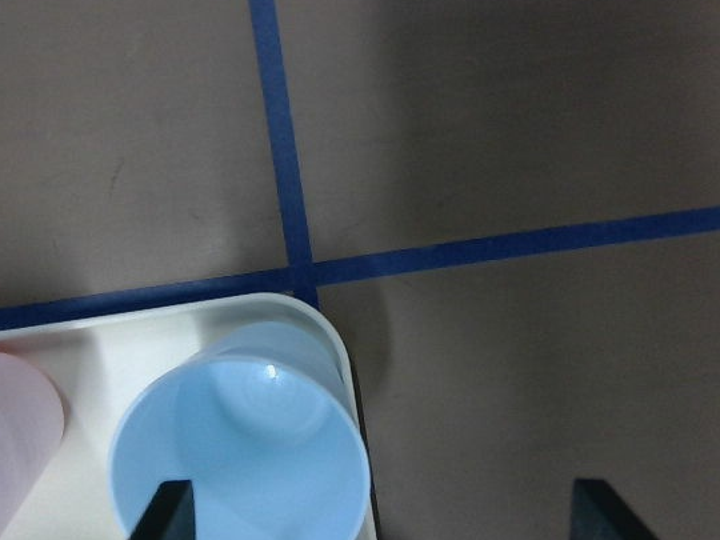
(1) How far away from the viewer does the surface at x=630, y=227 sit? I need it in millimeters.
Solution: 249
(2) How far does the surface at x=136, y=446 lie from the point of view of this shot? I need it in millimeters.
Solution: 192
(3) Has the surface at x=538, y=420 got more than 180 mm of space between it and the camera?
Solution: Yes
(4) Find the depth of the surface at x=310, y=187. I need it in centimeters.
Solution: 24.4
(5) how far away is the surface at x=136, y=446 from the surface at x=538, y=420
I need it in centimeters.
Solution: 16.1
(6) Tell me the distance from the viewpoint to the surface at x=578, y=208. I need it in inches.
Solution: 9.7
